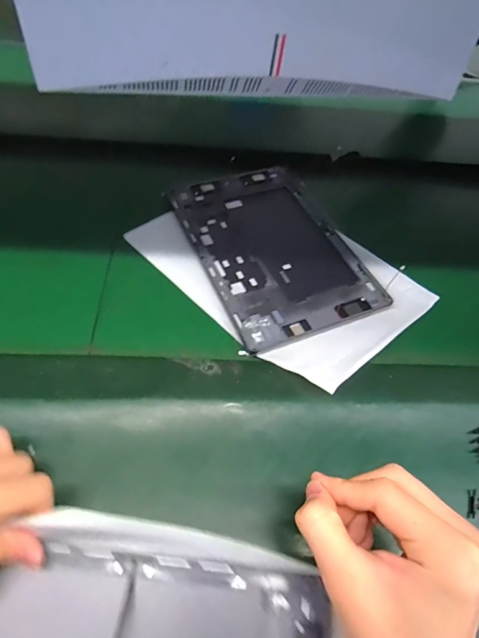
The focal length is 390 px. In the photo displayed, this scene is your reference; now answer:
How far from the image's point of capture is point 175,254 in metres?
0.426

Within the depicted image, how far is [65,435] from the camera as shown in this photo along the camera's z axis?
30.5 cm

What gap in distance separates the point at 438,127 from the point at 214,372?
29.92 inches

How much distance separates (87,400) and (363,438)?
0.227 metres

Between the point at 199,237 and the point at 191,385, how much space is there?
0.188 m

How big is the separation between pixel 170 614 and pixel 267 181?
46.4cm

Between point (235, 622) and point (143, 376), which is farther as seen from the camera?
point (143, 376)

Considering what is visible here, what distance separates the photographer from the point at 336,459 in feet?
1.011

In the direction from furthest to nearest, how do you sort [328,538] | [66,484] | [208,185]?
[208,185] > [66,484] > [328,538]

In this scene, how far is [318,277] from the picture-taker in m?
0.423

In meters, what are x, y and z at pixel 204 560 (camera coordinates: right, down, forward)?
(-0.023, 0.161, 0.260)

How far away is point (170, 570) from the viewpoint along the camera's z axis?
0.258m

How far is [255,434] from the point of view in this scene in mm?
313

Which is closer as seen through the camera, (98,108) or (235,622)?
(235,622)

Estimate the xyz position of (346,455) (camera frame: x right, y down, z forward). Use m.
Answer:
(0.085, 0.108, 0.310)

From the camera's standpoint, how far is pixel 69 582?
0.251 m

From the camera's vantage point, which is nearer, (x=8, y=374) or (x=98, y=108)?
(x=8, y=374)

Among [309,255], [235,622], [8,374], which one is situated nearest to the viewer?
[235,622]

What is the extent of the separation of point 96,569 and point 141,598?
0.113 ft

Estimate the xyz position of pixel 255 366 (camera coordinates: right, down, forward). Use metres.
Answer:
(0.014, 0.042, 0.347)

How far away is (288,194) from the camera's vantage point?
50.3 cm

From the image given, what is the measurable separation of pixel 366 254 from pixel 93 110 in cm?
53.7

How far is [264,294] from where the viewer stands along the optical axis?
0.403 metres
